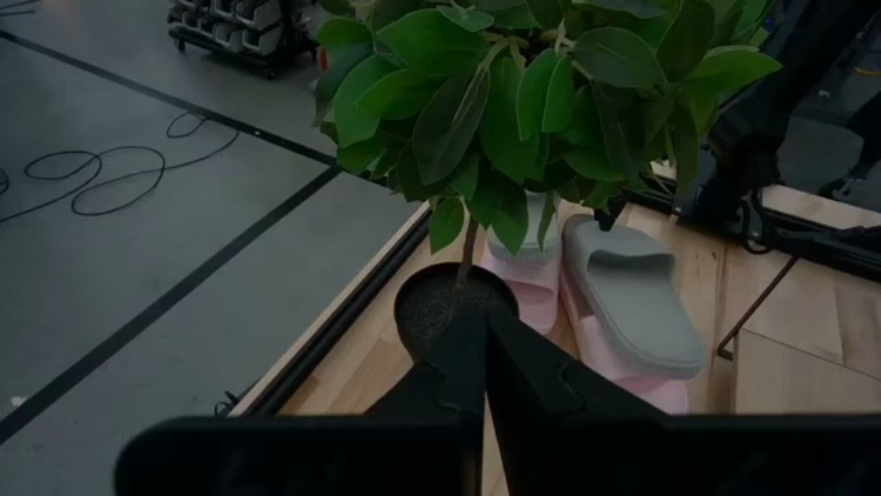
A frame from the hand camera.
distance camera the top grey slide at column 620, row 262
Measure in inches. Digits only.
20.1
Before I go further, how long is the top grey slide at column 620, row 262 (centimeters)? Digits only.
19.9
